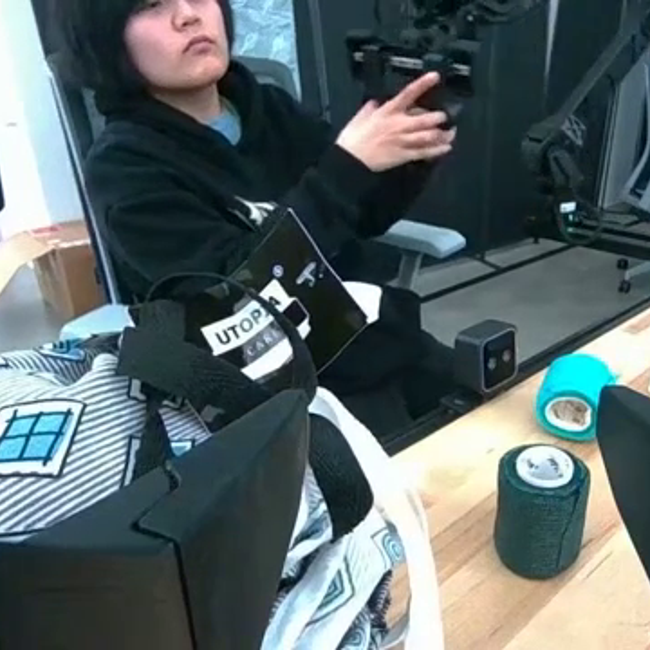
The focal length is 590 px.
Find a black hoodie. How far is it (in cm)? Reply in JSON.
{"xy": [157, 222], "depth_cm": 58.5}
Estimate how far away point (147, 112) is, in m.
0.63
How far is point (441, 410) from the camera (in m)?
0.44
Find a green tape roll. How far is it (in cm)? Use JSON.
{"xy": [544, 477], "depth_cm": 28.7}
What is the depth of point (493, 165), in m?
3.33
